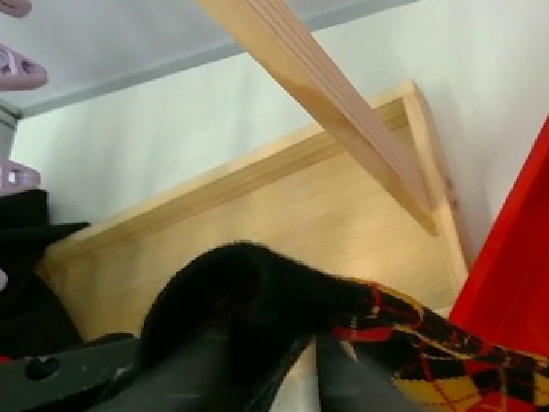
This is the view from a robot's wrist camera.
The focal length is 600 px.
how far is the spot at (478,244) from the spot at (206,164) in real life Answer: Straight line: 35.1 cm.
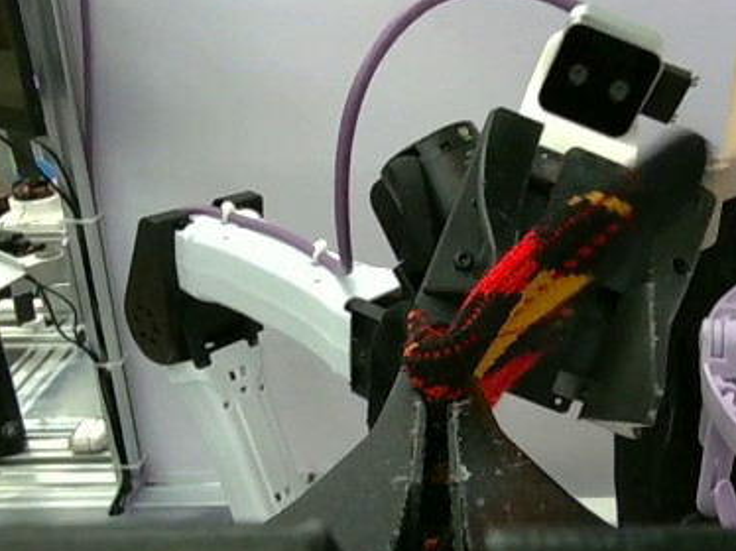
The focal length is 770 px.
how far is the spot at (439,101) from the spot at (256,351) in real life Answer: Straight line: 34.0 cm.
